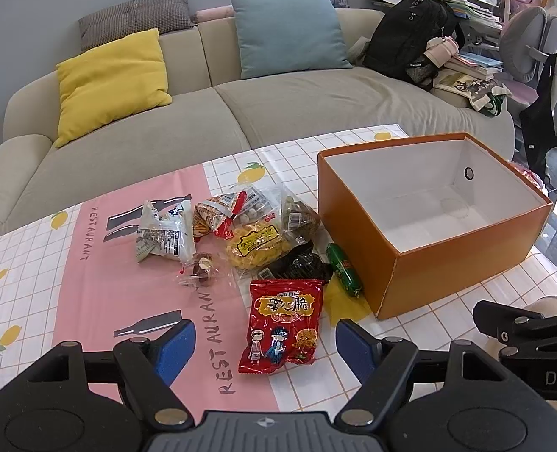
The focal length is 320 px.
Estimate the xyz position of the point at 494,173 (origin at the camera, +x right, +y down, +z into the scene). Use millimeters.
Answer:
(372, -97, 445)

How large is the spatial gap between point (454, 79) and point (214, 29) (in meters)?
1.003

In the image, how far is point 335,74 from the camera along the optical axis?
3.591 ft

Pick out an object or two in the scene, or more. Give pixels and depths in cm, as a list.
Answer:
- green sausage stick (344, 270): 39.8 cm
- lemon-print tablecloth (31, 272): 46.9 cm
- red snack packet (285, 327): 33.7 cm

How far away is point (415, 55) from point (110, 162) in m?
1.121

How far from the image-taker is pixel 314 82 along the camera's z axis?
102.2cm

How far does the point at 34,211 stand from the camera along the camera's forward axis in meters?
0.643

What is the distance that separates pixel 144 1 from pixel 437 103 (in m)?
1.269

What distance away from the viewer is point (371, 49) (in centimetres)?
113.8

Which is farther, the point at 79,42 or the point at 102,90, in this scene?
the point at 79,42

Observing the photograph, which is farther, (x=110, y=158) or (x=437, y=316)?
(x=110, y=158)

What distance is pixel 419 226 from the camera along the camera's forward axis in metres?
0.477

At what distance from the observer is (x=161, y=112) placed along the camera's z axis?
95.1 centimetres

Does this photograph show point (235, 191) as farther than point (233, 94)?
No

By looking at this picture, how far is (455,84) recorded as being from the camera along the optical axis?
3.154 feet

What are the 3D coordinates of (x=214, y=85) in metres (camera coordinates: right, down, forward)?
(-0.267, -0.607, 1.243)

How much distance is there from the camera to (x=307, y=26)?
3.683 feet

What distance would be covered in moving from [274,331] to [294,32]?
1204 mm
